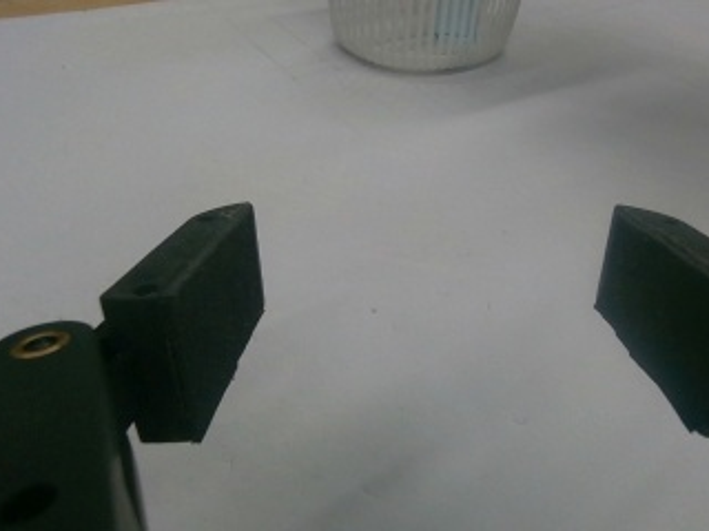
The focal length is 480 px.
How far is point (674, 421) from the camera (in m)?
0.15
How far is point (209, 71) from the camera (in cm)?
28.3
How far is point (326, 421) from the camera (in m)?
0.14
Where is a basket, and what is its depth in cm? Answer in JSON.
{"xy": [426, 34], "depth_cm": 28.2}
